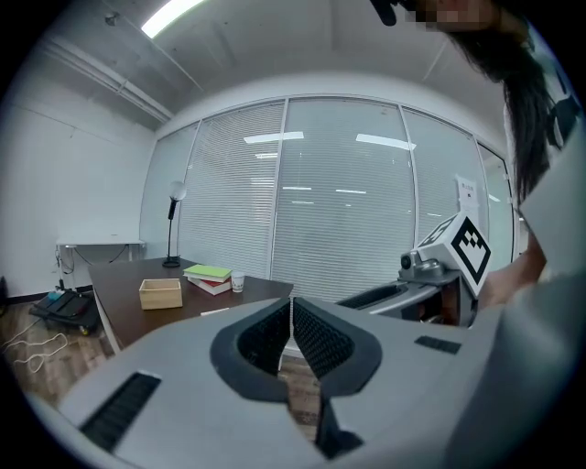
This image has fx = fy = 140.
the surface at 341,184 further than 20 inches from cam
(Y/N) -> Y
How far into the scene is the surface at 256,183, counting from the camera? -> 42.5 inches
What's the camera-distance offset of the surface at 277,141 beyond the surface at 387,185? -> 6.6 inches
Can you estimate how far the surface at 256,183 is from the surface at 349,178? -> 28.6 inches
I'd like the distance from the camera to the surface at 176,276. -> 27.4 inches
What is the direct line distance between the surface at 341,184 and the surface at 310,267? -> 25.5 inches
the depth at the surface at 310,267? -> 38.6 inches
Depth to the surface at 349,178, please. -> 37.2 inches
